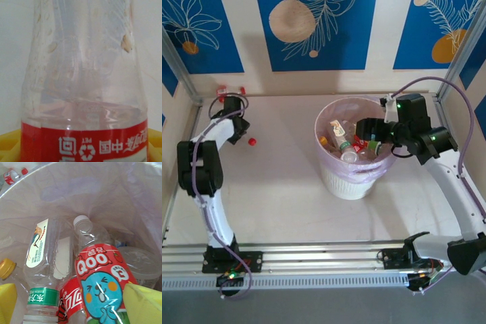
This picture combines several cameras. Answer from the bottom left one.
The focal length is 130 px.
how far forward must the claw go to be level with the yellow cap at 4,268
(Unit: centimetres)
8.7 cm more.
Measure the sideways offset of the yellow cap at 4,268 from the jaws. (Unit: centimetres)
9.5 cm left to line up with the yellow cap at 4,268.
